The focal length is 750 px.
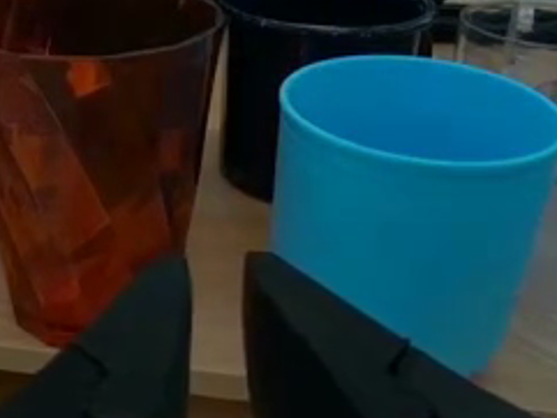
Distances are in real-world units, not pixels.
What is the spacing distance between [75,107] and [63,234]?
0.050 metres

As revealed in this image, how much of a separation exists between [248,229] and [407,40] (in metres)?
0.109

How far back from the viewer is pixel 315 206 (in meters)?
0.241

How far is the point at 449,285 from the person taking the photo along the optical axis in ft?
0.792

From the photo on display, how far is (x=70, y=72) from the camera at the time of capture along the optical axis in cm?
21.7

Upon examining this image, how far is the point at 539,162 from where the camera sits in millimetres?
223

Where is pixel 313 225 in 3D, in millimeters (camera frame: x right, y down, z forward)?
(10, 5, 244)

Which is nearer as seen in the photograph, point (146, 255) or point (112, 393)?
point (112, 393)

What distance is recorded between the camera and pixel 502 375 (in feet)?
0.942

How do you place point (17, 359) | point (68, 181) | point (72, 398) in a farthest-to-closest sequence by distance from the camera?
1. point (17, 359)
2. point (68, 181)
3. point (72, 398)

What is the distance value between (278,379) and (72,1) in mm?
230

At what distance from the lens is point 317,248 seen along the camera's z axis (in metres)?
0.248

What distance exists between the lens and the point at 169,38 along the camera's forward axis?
27.8cm

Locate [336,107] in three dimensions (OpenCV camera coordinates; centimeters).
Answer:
(2.0, -3.8, 28.1)

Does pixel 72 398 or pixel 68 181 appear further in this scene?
pixel 68 181

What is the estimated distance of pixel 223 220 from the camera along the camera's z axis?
35.0 cm

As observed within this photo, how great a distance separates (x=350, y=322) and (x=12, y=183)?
188 millimetres

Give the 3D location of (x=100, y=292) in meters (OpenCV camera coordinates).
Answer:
(-0.065, 0.030, 0.267)

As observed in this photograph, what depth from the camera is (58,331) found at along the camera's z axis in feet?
0.905

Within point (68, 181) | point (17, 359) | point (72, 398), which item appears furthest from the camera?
point (17, 359)

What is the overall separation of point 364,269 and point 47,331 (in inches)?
4.80
